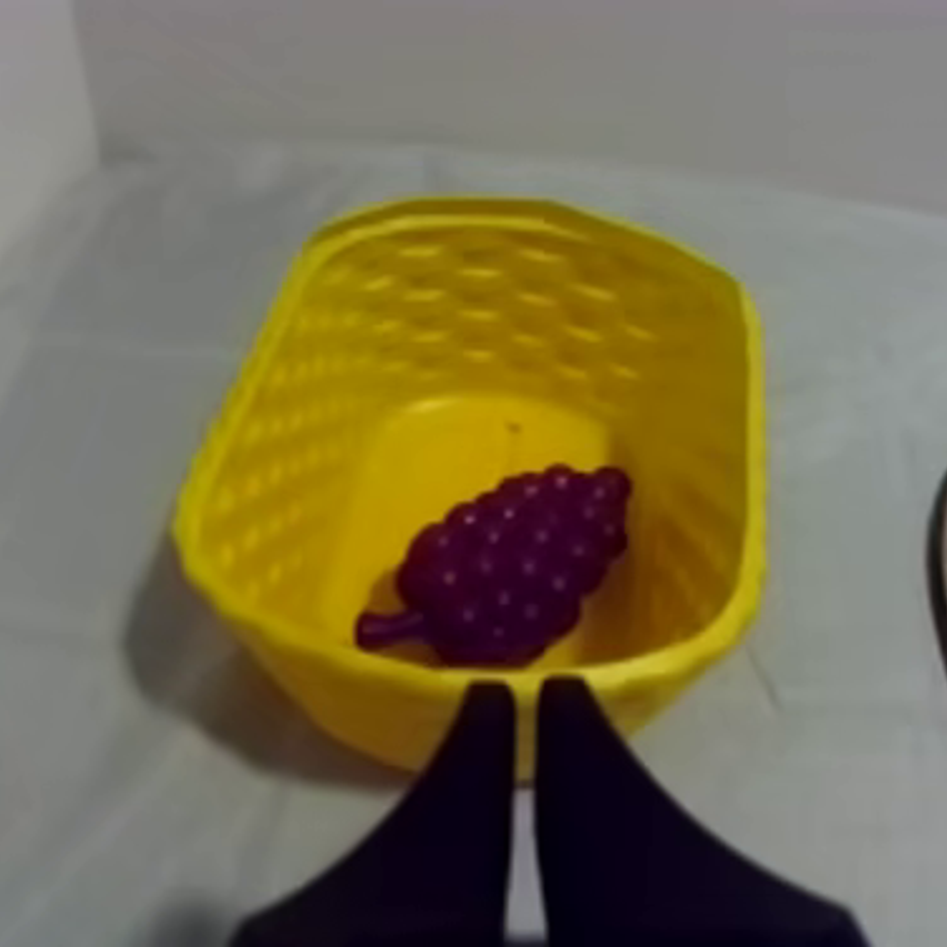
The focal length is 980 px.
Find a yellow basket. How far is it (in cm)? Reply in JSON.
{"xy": [288, 429], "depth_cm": 38.2}
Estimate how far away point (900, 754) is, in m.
0.367
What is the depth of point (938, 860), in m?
0.336
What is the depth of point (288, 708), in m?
0.374
